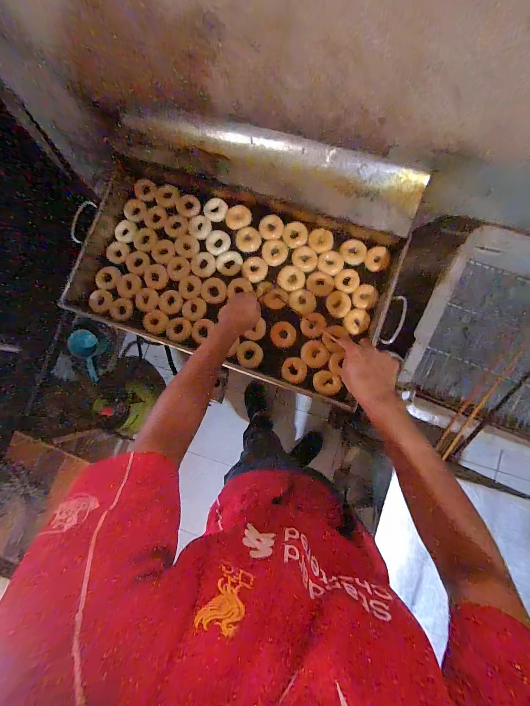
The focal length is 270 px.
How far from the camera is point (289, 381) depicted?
2.447 ft

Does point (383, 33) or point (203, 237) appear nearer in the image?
point (383, 33)

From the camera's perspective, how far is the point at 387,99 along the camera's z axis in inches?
23.62

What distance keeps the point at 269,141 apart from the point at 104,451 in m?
0.83

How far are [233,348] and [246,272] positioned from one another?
226 millimetres

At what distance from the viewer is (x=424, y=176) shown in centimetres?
64.4

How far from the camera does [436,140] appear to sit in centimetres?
61.8

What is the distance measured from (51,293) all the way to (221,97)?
0.64m

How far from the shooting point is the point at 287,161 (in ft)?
2.32

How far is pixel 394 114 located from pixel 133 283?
0.78m

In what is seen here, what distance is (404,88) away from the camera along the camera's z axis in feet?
1.90

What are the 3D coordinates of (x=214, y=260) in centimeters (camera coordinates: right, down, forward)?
(-14.8, -27.2, 79.8)

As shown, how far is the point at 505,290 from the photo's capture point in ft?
2.36

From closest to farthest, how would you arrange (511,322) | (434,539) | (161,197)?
1. (434,539)
2. (511,322)
3. (161,197)

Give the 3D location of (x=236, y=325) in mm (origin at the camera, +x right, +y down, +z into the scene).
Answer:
(-80, -79, 768)

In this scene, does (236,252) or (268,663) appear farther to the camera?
(236,252)

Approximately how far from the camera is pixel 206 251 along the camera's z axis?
0.80 metres

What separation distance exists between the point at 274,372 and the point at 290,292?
0.23 metres

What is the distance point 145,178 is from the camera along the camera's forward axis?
31.69 inches

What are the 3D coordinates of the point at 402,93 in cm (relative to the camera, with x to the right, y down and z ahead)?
(29.8, -56.2, 58.4)

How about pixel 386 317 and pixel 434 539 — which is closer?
pixel 434 539

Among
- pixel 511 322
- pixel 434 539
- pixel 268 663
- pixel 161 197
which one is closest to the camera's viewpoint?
pixel 268 663

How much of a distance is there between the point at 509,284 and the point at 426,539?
2.230 ft
